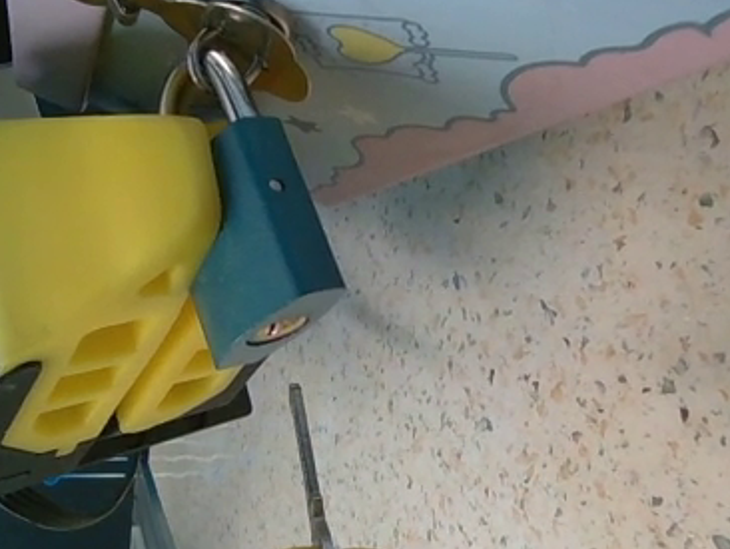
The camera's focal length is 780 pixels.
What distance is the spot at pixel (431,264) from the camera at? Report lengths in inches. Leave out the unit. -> 8.6
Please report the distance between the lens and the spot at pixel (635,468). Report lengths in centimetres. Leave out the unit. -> 14.1
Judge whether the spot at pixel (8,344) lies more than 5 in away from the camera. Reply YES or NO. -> NO
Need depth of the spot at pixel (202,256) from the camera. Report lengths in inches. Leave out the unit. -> 4.0
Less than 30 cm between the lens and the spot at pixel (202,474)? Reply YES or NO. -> NO
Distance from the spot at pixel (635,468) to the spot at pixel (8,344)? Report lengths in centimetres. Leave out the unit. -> 10.7
